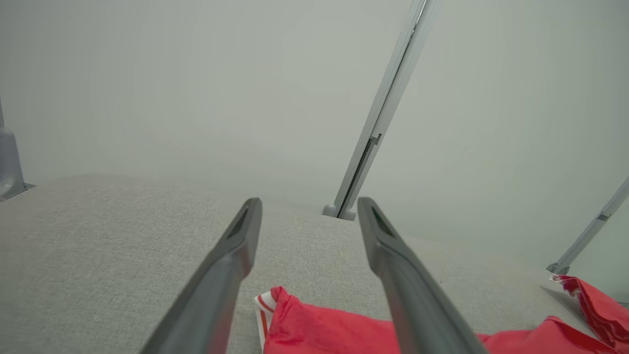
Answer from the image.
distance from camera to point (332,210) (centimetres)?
Somewhere near 80.0 centimetres.
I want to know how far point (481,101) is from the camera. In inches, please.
The camera is 27.3 inches from point (481,101).
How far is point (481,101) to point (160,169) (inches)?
Close to 37.8 inches.
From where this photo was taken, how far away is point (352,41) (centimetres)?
About 60.3 centimetres from the camera.
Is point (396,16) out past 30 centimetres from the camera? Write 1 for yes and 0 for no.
1
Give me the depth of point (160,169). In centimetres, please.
Roughly 69.1 centimetres from the viewpoint.
